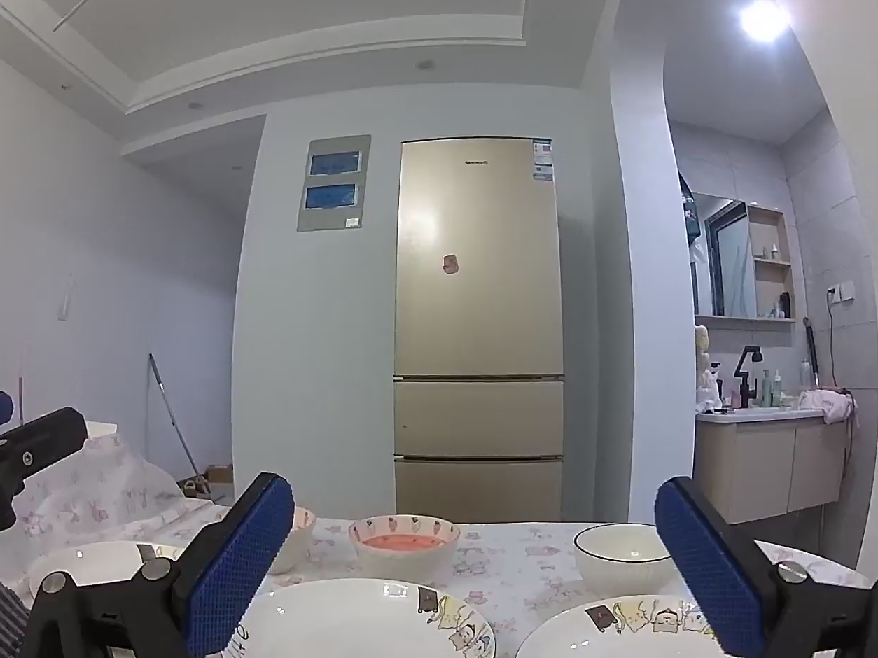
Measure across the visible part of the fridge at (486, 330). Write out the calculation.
Actual size ≈ 51.2 cm
Edge pixels: (395, 330), (561, 330)
Size in pixels = 561 - 395 = 166 px
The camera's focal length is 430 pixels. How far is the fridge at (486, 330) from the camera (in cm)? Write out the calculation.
Depth = focal length × actual size / size in pixels = 430 × 51.2 / 166 = 132.6 cm
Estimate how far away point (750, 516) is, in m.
1.312
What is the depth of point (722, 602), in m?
0.068
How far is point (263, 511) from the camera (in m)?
0.089
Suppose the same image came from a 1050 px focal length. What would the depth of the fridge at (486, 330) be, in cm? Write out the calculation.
Depth = focal length × actual size / size in pixels = 1050 × 51.2 / 166 = 323.9 cm
